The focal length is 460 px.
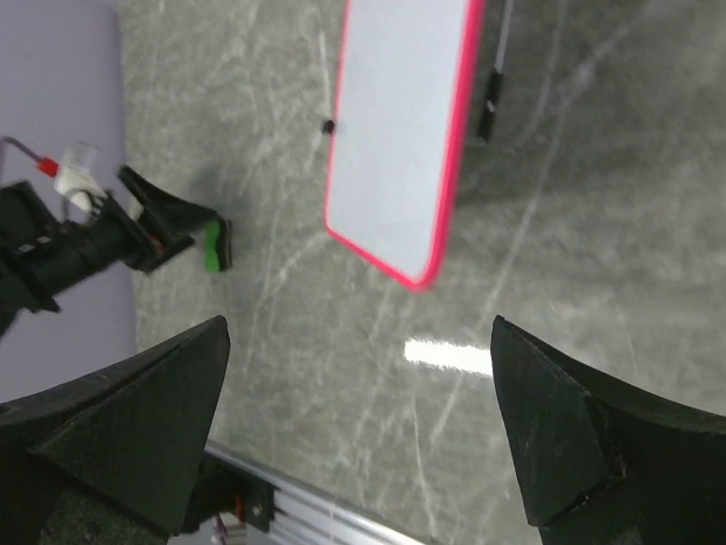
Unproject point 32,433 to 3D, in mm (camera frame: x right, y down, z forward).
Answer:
(-48, 24, 67)

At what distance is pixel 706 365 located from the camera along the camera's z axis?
312 millimetres

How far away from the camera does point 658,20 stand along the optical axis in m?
0.315

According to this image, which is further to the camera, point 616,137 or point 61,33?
point 61,33

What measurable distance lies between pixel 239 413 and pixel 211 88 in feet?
1.498

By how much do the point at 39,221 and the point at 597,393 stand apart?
0.541 meters

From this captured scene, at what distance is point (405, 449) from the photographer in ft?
1.564

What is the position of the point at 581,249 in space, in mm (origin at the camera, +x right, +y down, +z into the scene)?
(173, -18, 357)

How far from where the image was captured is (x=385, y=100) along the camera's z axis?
30.4cm

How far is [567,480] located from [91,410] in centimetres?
8.9

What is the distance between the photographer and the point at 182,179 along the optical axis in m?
0.694

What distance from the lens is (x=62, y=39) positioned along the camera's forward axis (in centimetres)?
74.6

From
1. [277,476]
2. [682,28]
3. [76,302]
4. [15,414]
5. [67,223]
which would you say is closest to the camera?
[15,414]

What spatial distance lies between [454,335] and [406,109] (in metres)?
0.235

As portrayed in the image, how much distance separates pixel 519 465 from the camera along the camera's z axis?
4.65 inches

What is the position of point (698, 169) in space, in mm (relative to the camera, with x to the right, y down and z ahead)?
(231, -71, 307)

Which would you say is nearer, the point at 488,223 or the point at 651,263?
the point at 651,263

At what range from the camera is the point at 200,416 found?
0.416 ft

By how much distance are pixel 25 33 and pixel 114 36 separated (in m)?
0.135

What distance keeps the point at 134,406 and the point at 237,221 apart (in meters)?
0.549

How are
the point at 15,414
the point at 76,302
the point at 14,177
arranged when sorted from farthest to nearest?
1. the point at 76,302
2. the point at 14,177
3. the point at 15,414

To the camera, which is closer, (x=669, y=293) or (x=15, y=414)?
(x=15, y=414)

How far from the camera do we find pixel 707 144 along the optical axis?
0.994 feet
